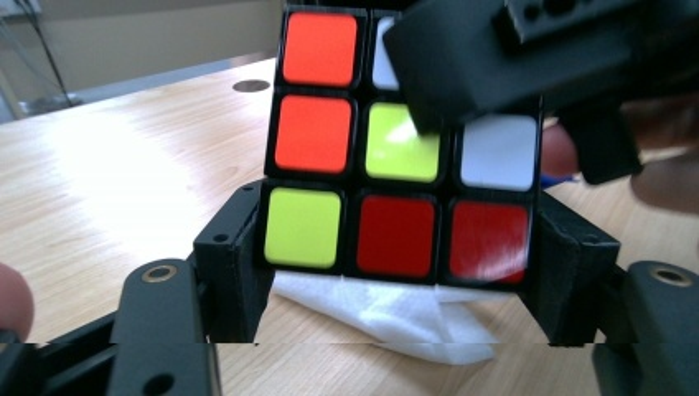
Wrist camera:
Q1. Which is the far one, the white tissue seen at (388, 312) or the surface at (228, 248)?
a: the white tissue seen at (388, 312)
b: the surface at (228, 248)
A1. a

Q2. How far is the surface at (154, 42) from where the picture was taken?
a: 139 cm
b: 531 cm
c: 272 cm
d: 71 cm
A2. a

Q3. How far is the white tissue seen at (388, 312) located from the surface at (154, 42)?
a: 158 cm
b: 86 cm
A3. a

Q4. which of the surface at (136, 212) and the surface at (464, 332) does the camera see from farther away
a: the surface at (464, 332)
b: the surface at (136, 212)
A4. b

